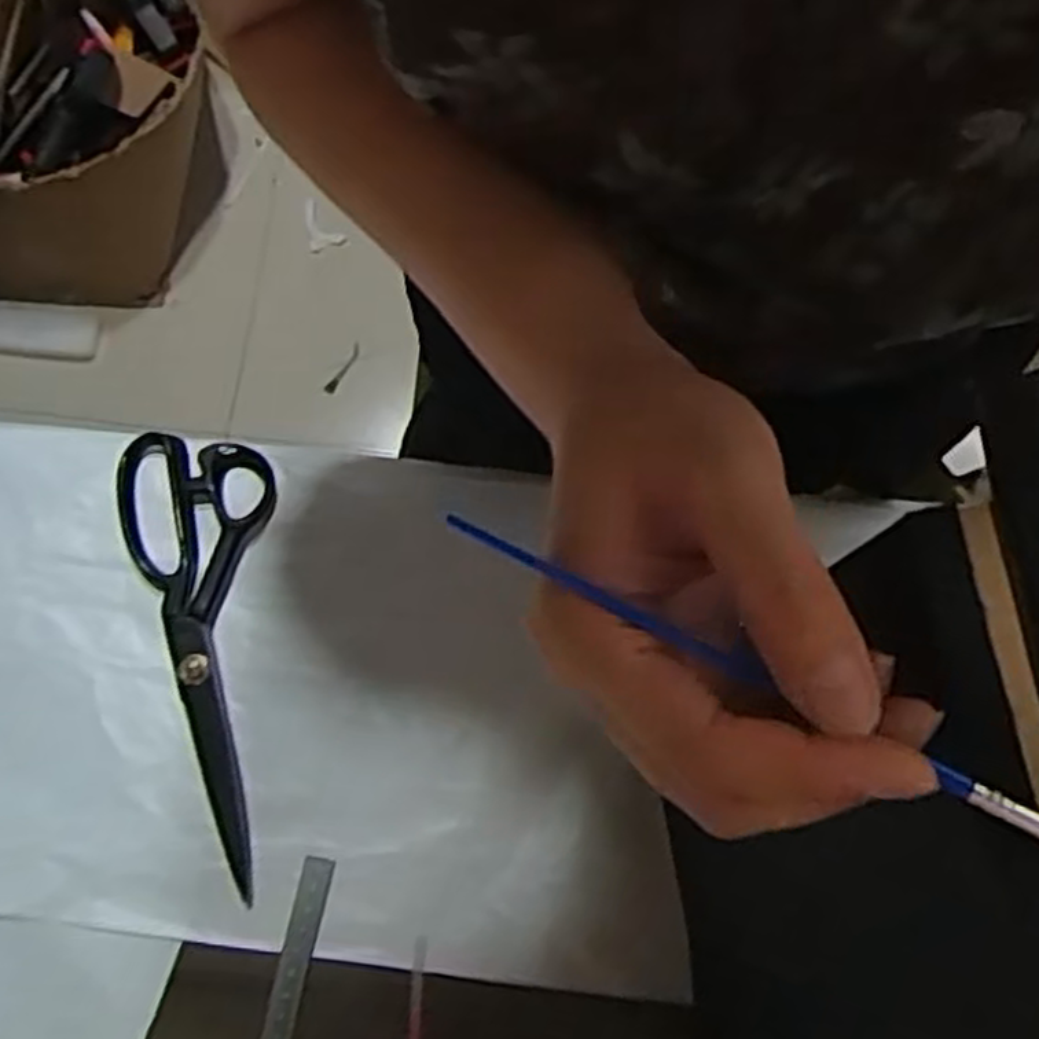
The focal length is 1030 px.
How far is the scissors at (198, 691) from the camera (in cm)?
54.0
